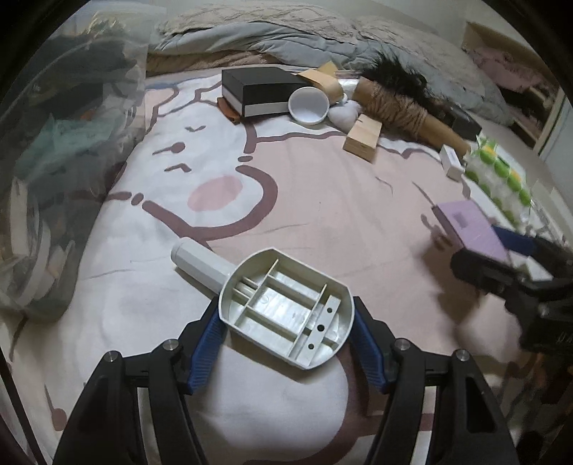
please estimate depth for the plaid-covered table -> Not in frame.
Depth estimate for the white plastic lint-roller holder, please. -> Roughly 104 millimeters.
